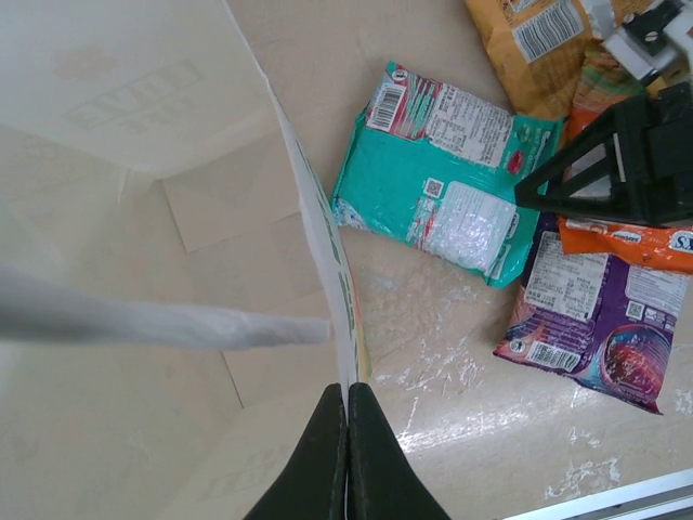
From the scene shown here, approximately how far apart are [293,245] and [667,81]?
26.9 cm

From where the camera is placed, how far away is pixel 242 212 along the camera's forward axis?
0.34 m

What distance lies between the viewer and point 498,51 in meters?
0.33

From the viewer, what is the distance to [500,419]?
1.127 ft

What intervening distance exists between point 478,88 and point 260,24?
0.617 feet

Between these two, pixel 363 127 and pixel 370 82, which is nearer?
pixel 363 127

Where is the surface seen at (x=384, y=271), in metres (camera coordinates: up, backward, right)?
(-0.011, -0.346, 0.035)

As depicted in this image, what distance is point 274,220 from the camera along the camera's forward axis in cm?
34.5

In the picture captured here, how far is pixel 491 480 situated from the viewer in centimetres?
34.3

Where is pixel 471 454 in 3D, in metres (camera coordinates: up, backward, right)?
(-0.162, -0.344, 0.106)

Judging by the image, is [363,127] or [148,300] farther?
[148,300]

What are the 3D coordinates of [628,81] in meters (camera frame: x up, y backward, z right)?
(0.133, -0.316, 0.217)

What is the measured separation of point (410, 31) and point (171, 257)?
10.68 inches

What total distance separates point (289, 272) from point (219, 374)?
102 mm

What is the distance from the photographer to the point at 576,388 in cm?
34.3

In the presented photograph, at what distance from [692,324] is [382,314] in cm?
25.4

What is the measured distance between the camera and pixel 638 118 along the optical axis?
22.5 centimetres

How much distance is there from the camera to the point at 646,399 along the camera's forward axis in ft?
1.04

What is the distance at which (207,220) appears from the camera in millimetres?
346

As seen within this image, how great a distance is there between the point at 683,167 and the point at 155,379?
0.38 m
